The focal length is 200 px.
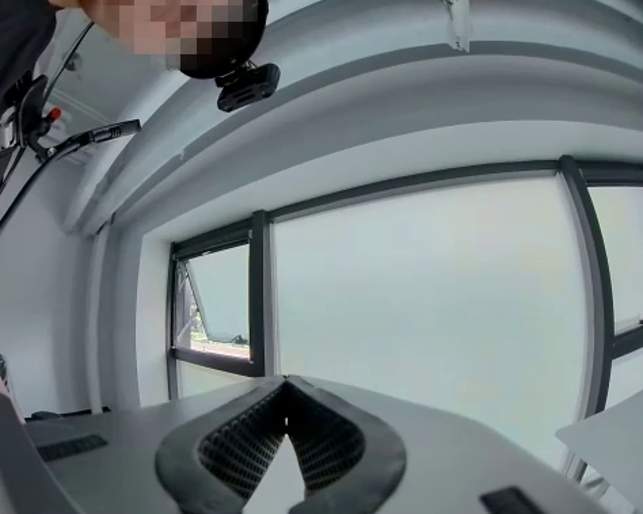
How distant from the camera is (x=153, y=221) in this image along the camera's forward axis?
1129 mm

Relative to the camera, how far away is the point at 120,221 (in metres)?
1.296

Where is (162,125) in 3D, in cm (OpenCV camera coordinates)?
(-68.3, -61.5, 66.9)

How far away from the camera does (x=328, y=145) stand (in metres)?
0.741

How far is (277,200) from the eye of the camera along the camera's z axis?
102.5 cm

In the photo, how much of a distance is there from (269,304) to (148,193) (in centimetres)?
113.0

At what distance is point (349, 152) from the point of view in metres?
0.732

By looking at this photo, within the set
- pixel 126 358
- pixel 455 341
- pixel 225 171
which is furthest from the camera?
pixel 126 358

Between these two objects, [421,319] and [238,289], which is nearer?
[421,319]

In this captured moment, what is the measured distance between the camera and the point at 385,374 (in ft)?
2.712

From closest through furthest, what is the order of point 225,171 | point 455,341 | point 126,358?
1. point 455,341
2. point 225,171
3. point 126,358

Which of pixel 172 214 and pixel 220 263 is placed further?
pixel 220 263

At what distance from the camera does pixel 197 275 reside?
56.39 inches

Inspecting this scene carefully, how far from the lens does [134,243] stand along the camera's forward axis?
1.203m

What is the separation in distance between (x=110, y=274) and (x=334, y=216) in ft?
6.733

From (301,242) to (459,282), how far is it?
77.1 centimetres

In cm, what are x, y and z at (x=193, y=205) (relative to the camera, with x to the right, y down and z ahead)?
(-69.1, -29.6, 97.4)

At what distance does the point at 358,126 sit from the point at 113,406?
9.162ft

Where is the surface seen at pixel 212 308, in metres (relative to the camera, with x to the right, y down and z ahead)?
(-0.853, 0.405, 1.430)

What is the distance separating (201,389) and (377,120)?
6.022 feet

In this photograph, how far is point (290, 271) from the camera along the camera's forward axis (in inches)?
42.65

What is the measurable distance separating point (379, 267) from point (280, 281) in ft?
1.702

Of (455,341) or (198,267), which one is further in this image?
(198,267)
